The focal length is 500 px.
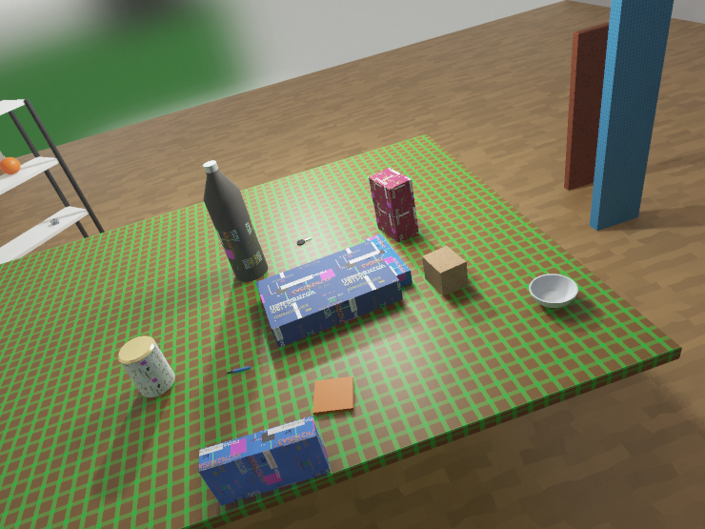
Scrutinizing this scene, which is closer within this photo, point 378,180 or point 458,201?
point 378,180

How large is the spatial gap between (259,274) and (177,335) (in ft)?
0.815

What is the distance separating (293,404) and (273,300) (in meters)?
0.260

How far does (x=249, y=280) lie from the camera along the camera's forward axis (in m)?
1.284

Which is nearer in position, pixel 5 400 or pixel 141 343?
pixel 141 343

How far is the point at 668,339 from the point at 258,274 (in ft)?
2.923

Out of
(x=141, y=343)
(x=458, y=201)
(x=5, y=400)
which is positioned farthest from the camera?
(x=458, y=201)

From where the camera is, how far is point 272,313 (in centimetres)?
107.8

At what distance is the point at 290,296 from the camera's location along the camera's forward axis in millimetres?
1112

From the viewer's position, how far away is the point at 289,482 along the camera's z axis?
0.804 metres

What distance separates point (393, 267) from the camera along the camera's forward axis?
1155 mm

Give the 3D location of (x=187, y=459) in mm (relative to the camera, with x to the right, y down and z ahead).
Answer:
(-292, 345, 884)

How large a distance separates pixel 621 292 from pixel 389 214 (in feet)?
3.661

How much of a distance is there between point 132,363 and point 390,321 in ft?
1.693

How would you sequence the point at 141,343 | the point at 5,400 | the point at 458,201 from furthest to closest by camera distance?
1. the point at 458,201
2. the point at 5,400
3. the point at 141,343

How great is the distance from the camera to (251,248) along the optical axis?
1241 millimetres

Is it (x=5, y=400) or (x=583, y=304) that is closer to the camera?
(x=583, y=304)

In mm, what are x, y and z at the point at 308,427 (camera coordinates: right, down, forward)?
(-68, 249, 769)

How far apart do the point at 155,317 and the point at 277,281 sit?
0.334 m

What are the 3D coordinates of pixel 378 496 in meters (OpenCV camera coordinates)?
(0.074, 0.657, 1.429)

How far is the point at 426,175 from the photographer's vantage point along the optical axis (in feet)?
5.102

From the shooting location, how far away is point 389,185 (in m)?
1.218

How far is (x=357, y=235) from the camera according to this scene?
1359 mm
